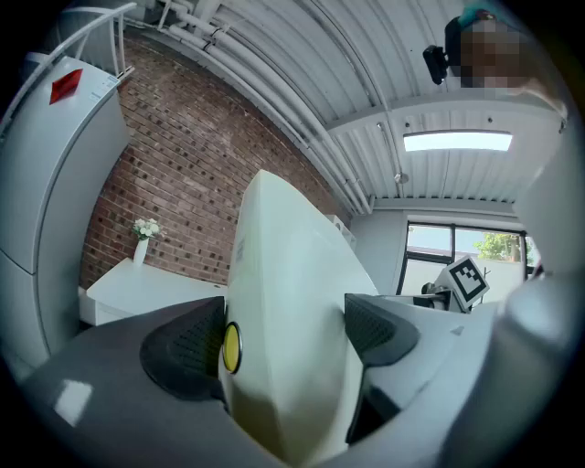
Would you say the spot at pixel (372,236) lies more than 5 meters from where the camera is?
nope
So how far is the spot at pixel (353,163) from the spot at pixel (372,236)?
1.41 meters
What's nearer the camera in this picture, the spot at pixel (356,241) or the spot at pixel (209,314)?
the spot at pixel (209,314)
